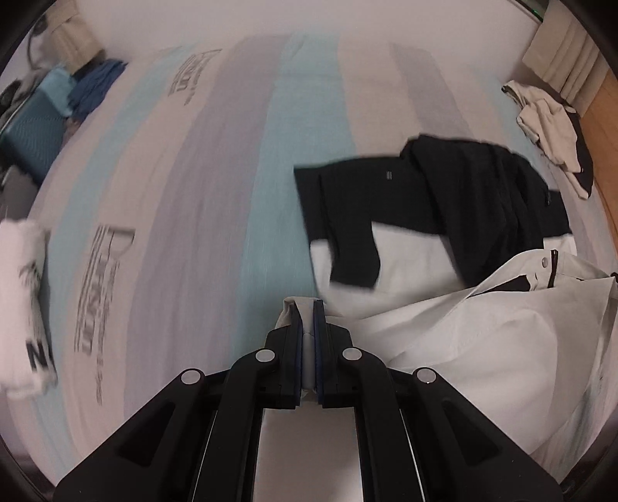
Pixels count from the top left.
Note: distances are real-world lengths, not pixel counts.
**Question:** How distant is the spot at pixel (298, 110) from the spot at pixel (420, 275)? Answer in a sentence.
**Answer:** Going straight from the spot at pixel (420, 275) to the spot at pixel (298, 110) covers 34.1 cm.

**Question:** Does the spot at pixel (298, 110) or the spot at pixel (420, 275) sit farther from the camera? Answer in a sentence.
**Answer:** Between the spot at pixel (298, 110) and the spot at pixel (420, 275), the object deeper in the scene is the spot at pixel (298, 110).

**Question:** Estimate the distance between the camera and the spot at pixel (306, 256). Answer in a sentence.
**Answer:** The estimated depth of the spot at pixel (306, 256) from the camera is 27.6 cm.

**Question:** Depth reading at the spot at pixel (126, 389)? Answer in a sentence.
**Answer:** The camera sees the spot at pixel (126, 389) at a depth of 20.3 cm.

